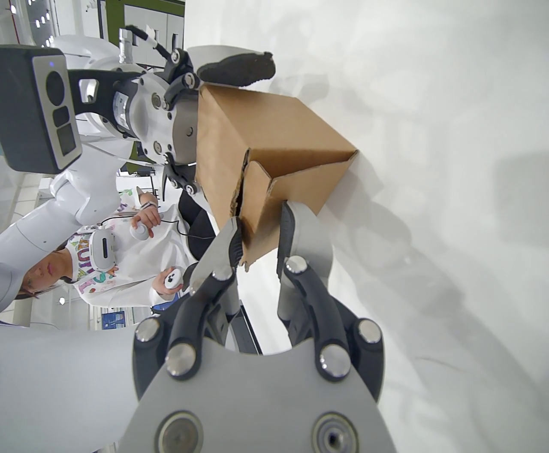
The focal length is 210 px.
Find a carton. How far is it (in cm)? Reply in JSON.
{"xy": [263, 150], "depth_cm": 10.2}
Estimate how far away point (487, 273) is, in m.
0.084
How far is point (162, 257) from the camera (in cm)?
84.0
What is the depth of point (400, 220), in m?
0.116
